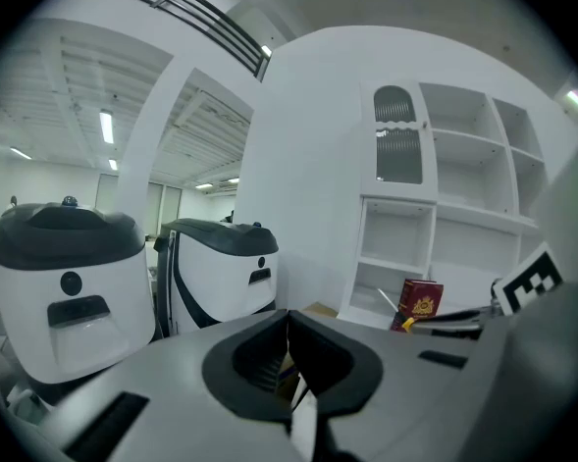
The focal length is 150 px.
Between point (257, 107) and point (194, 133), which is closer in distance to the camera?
point (257, 107)

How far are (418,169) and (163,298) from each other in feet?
4.403

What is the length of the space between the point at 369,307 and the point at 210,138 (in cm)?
323.9

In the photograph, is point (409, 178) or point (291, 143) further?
point (291, 143)

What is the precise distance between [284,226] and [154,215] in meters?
6.357

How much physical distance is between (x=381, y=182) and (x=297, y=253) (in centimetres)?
66.8

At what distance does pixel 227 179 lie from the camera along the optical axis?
13.298 feet

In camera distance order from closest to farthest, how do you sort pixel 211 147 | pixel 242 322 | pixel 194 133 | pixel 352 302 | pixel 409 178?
pixel 242 322 → pixel 409 178 → pixel 352 302 → pixel 194 133 → pixel 211 147

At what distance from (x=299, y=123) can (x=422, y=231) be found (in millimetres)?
1148

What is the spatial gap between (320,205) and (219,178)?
399.8 cm

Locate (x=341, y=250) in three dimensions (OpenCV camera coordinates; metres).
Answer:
(0.314, 0.115, 0.846)

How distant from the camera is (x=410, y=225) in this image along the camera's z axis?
0.643 m

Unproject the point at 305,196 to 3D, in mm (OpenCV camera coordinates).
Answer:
(114, -237, 1002)

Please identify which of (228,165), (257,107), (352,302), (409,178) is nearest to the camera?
(409,178)

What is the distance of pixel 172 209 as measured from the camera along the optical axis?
198.04 inches

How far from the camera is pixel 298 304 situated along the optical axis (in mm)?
959

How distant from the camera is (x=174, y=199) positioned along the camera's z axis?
504.7 cm

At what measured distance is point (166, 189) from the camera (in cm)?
475.6

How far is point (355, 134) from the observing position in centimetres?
82.3

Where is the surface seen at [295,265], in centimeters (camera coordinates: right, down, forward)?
(4.8, 23.7, 100.3)

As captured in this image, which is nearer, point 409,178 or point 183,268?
point 409,178

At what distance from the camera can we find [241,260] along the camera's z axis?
0.587 m

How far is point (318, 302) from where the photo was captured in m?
0.854
